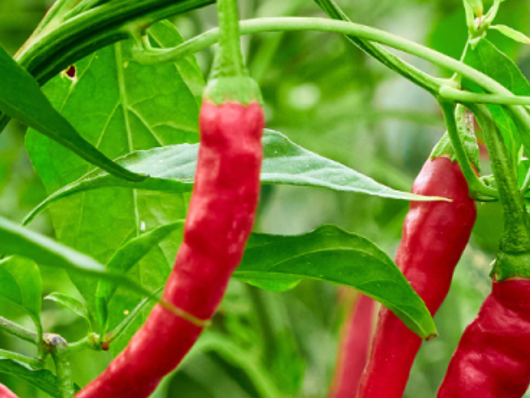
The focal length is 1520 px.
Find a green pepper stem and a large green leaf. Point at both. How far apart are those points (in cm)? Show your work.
Green pepper stem: at (514, 214), depth ~ 40.3 cm
Large green leaf: at (272, 173), depth ~ 38.2 cm
Gap across the image ~ 6.5 cm
Depth gap = 40.3 - 38.2 = 2.1 cm
Straight-line distance = sqrt(gap across the image**2 + depth gap**2) = sqrt(6.5**2 + 2.1**2) = 6.8 cm
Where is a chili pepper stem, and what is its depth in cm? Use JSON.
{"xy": [228, 20], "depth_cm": 33.5}
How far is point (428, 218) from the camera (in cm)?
42.4
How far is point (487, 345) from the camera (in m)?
0.408
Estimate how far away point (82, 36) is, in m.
0.380
